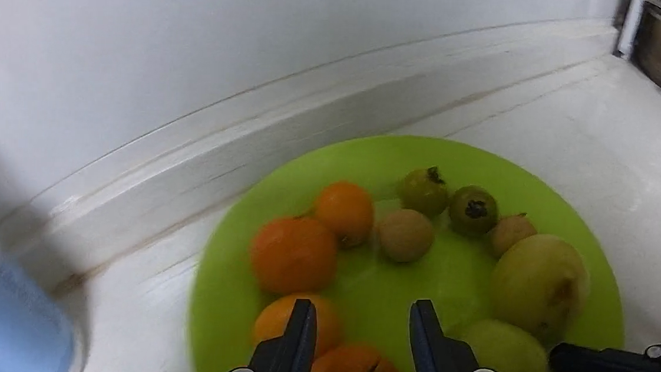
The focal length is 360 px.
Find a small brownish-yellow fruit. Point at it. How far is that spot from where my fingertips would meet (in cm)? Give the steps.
Where the fingertips would meet: pixel (362, 312), depth ≈ 13.1 cm
Small brownish-yellow fruit: pixel (404, 234), depth ≈ 17.8 cm
Forward = object depth − fingertip depth = 17.8 − 13.1 = 4.7 cm
Right of the fingertips ≈ 2.1 cm
Down from the fingertips ≈ -2.7 cm
Straight-line distance = √(forward² + right² + down²) = √(4.7² + 2.1² + (-2.7)²) = 5.8 cm
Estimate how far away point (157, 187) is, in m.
0.19
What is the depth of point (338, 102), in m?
0.23
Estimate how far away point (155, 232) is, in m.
0.21
